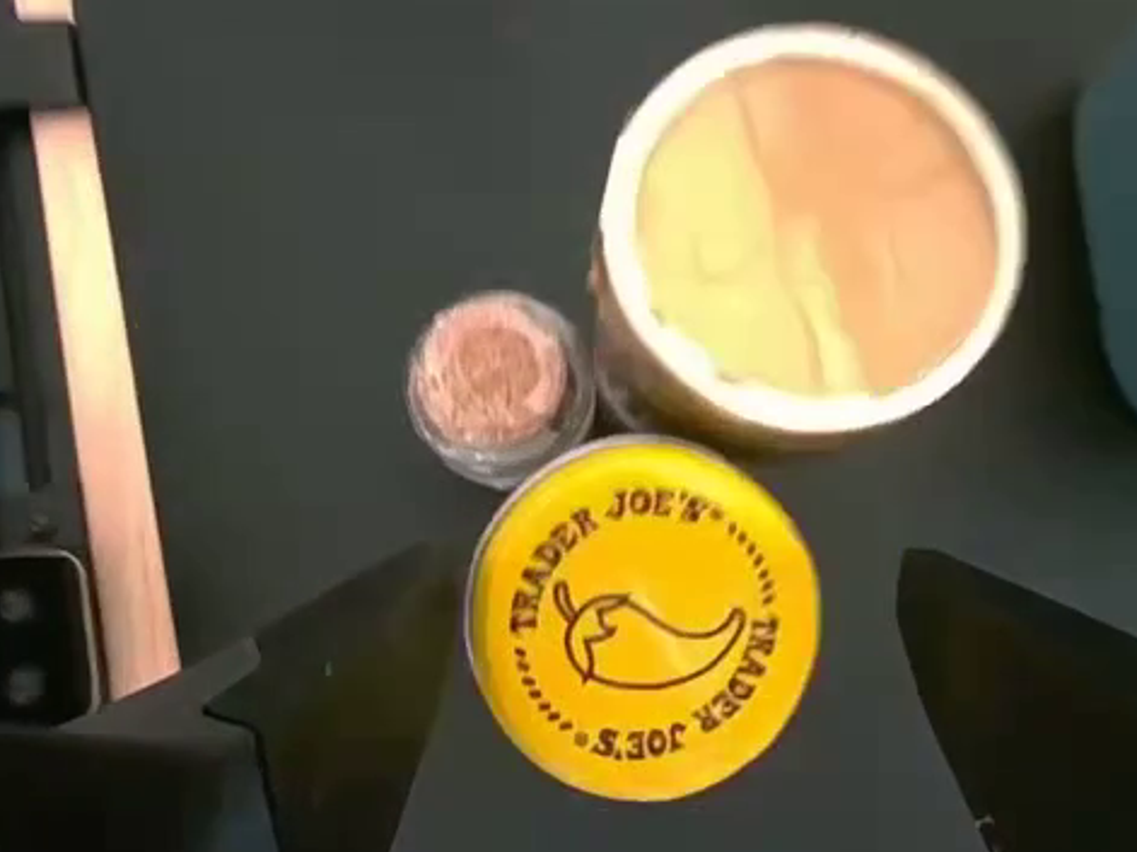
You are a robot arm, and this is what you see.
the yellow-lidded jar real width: 5 cm
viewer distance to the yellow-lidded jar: 10 cm
